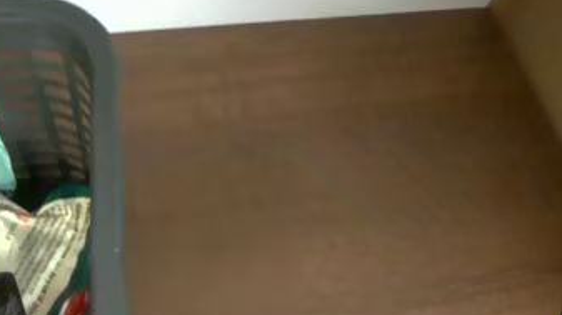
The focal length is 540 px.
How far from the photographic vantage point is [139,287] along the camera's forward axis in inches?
23.08

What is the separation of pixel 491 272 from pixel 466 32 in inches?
14.63

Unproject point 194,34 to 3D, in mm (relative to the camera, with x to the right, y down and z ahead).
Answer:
(-120, -172, 745)

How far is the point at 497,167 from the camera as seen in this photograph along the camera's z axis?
714 mm

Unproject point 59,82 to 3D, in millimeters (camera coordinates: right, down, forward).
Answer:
(-181, -62, 441)

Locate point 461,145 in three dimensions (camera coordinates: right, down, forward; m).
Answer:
(0.241, -0.016, 0.722)

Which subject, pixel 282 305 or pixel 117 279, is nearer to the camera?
pixel 117 279

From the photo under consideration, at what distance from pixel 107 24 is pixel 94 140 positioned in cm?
41.4

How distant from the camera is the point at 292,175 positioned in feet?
2.189

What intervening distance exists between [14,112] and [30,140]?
0.144 ft

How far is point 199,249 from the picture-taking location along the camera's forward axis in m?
0.612

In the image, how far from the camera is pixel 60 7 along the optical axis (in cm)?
39.5

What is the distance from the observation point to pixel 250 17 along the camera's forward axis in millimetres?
759

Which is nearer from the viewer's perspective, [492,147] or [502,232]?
[502,232]

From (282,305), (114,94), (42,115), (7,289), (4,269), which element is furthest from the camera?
(282,305)

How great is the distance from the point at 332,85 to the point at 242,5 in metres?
0.166

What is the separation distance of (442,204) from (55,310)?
1.485ft

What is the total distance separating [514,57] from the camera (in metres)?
0.807

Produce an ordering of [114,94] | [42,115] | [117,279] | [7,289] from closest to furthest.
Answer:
[7,289] → [117,279] → [114,94] → [42,115]

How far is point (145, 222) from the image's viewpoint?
24.33 inches

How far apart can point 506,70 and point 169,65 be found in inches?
19.39

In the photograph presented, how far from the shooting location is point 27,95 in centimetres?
45.9
